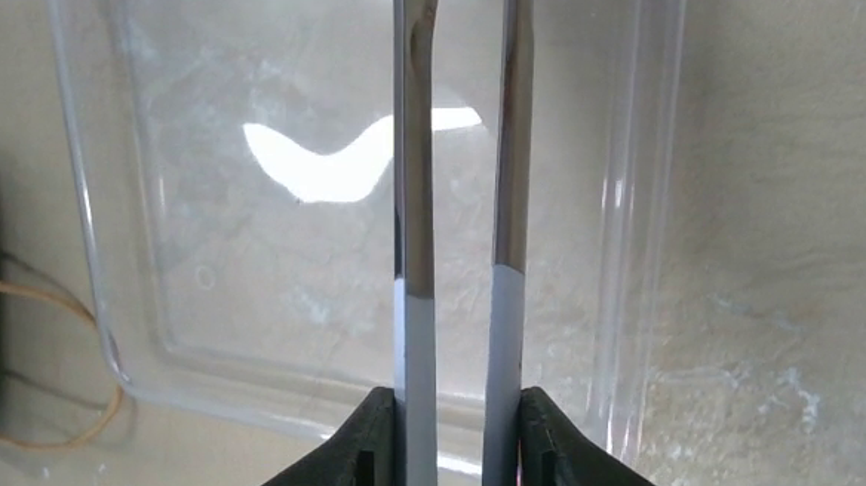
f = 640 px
(1) What's the approach-axis offset to the tray seen at (226, 307) from the fingertips?
Solution: Approximately 10.4 cm.
